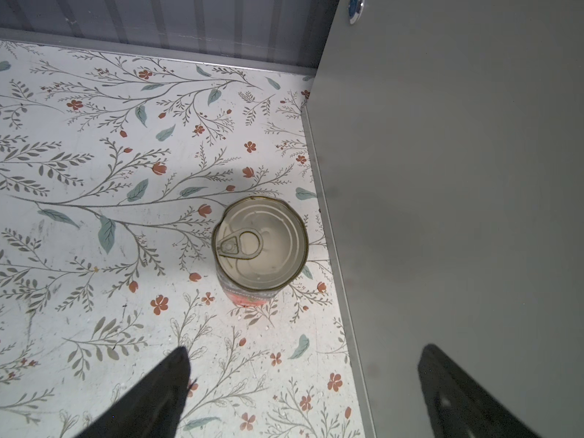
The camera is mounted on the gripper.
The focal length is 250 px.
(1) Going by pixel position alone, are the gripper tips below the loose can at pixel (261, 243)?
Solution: Yep.
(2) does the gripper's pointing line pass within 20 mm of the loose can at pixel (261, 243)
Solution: Nope.
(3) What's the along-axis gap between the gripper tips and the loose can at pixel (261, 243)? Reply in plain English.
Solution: The axial distance from the jaws to the loose can at pixel (261, 243) is 101 mm.
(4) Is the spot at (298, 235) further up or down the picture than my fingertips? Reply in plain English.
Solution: The spot at (298, 235) is further up in the picture.
